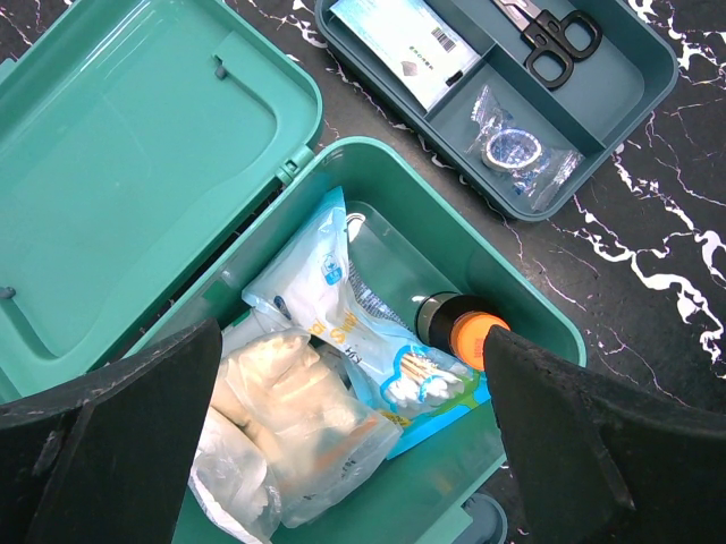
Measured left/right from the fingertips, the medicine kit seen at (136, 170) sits 118 millimeters left.
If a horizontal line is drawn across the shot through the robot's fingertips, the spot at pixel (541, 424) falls below it.
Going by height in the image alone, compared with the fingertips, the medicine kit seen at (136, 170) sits higher.
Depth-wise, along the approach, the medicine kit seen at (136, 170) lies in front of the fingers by 116 millimeters.
